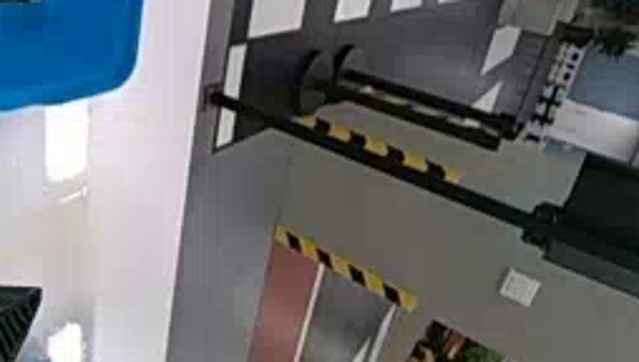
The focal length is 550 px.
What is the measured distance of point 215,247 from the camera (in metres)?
2.465

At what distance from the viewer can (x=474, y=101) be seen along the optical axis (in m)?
6.939

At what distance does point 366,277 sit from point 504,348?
2.186ft

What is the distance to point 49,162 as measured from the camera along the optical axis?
1.481 feet

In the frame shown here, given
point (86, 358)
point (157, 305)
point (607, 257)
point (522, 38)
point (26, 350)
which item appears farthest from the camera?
point (522, 38)

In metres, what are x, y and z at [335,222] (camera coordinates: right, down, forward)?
(0.069, 0.205, 2.797)

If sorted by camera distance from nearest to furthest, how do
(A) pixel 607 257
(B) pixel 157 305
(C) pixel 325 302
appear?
(B) pixel 157 305 < (A) pixel 607 257 < (C) pixel 325 302

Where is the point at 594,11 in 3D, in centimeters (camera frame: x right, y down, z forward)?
(588.4, -371.4, 1255.0)

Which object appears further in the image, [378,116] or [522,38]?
[522,38]

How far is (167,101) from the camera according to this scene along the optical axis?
0.567 meters

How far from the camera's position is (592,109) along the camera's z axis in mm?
12784

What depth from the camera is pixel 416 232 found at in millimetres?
2615

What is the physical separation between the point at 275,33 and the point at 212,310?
139.6 centimetres

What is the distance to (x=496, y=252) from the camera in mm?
2468

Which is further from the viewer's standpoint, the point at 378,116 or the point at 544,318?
the point at 378,116

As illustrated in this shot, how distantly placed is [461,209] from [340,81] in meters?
0.979

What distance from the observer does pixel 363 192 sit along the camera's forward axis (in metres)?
2.675

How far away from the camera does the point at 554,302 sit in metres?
2.418

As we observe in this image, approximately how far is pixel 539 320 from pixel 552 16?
5.197 m

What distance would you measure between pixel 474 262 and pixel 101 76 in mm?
2344

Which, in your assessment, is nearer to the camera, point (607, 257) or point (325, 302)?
point (607, 257)

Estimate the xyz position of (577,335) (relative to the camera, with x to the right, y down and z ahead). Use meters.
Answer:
(1.020, 0.619, 2.419)

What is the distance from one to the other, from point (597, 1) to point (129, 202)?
13932 mm
